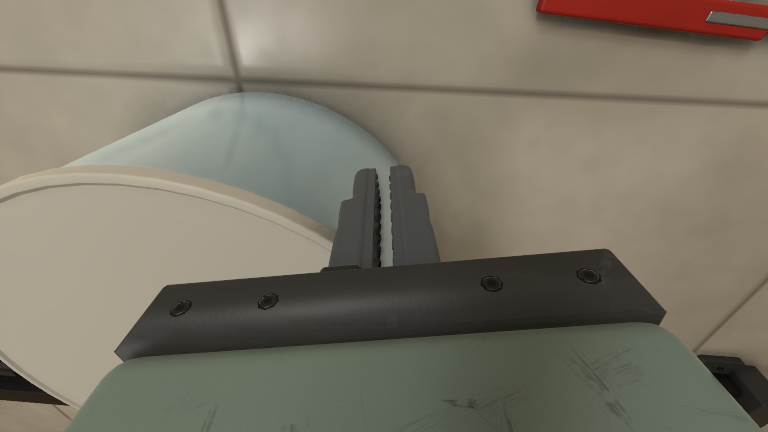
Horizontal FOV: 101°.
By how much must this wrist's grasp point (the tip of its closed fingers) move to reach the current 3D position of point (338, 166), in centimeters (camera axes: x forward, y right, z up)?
(6.3, -3.3, 1.9)

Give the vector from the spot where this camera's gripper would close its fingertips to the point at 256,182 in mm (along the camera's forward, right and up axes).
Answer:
(7, -68, 2)

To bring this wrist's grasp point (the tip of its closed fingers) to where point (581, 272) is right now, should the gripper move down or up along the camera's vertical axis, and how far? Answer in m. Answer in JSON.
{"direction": "down", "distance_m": 0.028}

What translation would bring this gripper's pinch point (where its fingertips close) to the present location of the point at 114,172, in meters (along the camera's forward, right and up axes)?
(-0.017, -0.123, 0.004)

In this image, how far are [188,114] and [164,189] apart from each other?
0.408ft

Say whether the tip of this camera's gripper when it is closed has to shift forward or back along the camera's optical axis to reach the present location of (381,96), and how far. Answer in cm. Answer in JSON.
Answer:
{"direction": "forward", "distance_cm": 12.9}

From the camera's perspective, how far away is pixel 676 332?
1.478 feet

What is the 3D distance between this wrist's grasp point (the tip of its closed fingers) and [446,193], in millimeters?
195

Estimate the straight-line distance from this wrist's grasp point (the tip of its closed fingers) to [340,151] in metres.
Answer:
0.10

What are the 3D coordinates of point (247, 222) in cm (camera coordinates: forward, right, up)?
(15.8, -6.7, -0.3)

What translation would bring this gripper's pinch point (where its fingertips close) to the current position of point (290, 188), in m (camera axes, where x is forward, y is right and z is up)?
(0.016, -0.053, -0.001)

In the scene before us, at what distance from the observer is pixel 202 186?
14.7cm

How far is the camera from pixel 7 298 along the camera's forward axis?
20.6 centimetres

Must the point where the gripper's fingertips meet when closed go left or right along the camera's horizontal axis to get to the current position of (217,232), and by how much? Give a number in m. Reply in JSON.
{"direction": "left", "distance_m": 0.085}

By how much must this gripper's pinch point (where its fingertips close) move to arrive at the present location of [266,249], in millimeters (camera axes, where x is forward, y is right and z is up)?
(4, -62, -34)

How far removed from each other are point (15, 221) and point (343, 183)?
0.17 meters

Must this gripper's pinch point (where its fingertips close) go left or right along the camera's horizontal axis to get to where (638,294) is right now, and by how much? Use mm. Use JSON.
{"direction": "right", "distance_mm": 50}

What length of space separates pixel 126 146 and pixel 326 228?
0.13 metres

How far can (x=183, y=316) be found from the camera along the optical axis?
7.2cm

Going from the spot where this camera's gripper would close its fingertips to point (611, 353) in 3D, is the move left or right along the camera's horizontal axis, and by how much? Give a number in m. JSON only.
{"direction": "right", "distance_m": 0.038}
